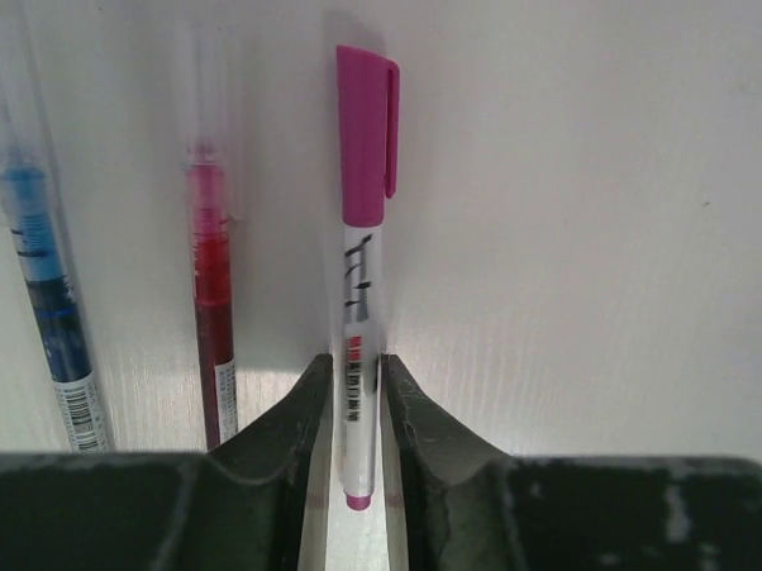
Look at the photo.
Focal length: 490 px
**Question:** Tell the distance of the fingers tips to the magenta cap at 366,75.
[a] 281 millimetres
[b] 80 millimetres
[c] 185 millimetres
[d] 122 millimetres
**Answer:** b

